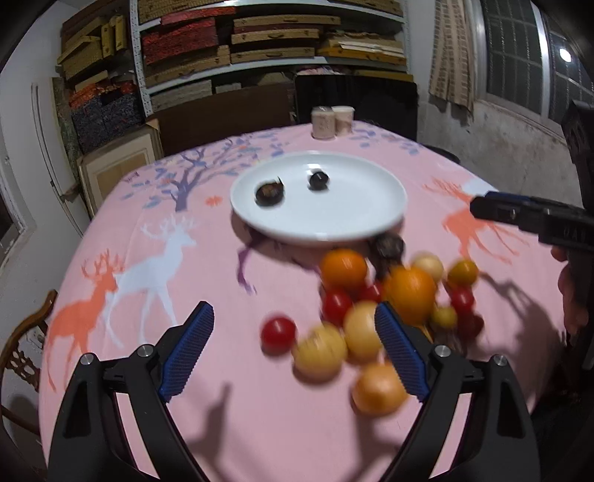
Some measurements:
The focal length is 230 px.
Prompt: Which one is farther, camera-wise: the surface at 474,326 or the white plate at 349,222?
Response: The white plate at 349,222.

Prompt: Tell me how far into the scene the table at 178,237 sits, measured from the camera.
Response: 0.308 metres.

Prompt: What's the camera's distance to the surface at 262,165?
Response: 0.387 metres.

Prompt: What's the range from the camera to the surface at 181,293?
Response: 0.230 metres.

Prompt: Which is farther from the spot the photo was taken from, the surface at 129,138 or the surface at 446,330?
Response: The surface at 129,138.

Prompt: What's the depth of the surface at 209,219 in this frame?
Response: 0.335 metres.

